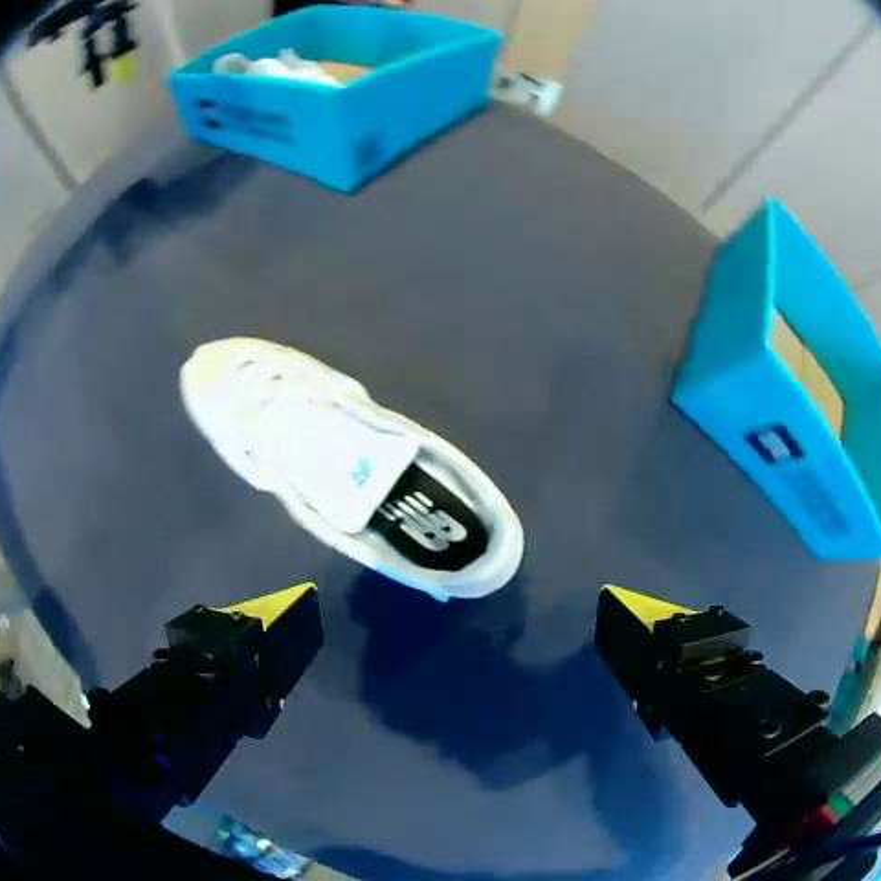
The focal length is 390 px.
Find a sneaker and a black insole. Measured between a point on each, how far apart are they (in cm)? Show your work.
Sneaker: pixel (329, 463), depth ≈ 20.6 cm
Black insole: pixel (419, 520), depth ≈ 25.8 cm
Difference across the image ≈ 6.0 cm
Depth difference = 25.8 − 20.6 = 5.2 cm
Straight-line distance = √(difference across the image² + depth difference²) = √(6.0² + 5.2²) = 7.9 cm
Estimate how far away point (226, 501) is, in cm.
28.1
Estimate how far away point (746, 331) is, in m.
0.256
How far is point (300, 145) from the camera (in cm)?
29.6
